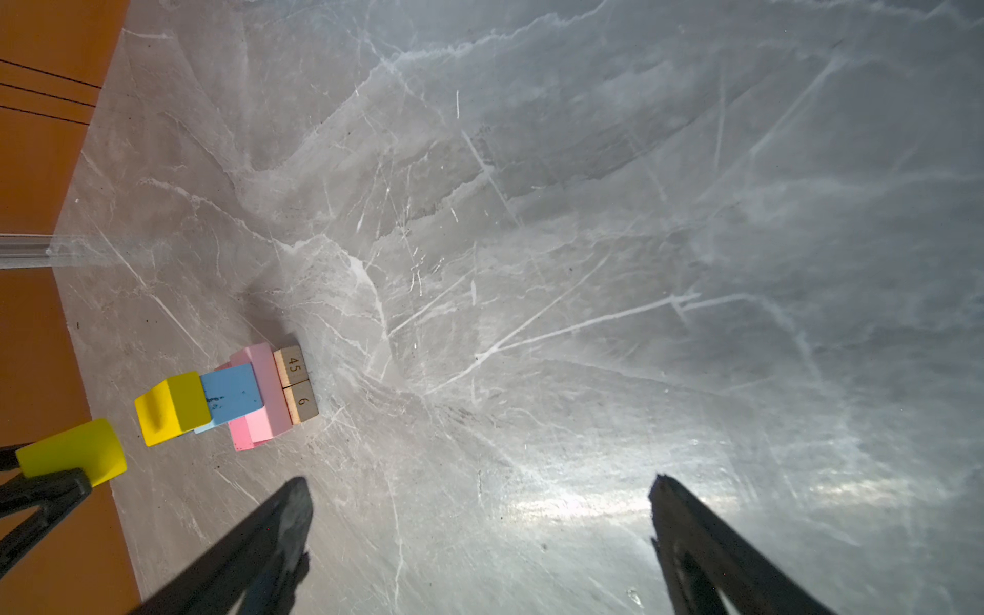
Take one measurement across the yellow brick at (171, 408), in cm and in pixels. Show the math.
Actual span ≈ 3.0 cm
Opposite edges: (161, 382), (181, 433)
Span in the image = √((181 − 161)² + (433 − 382)²) = 55 px
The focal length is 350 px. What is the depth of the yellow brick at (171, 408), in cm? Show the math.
Distance from the camera = focal length × actual span / span in the image = 350 × 3.0 / 55 = 19.1 cm
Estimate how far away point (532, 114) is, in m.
0.146
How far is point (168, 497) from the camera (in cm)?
43.7
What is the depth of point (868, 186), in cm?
9.9
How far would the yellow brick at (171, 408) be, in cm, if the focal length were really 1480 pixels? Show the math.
Distance from the camera = focal length × actual span / span in the image = 1480 × 3.0 / 55 = 80.7 cm
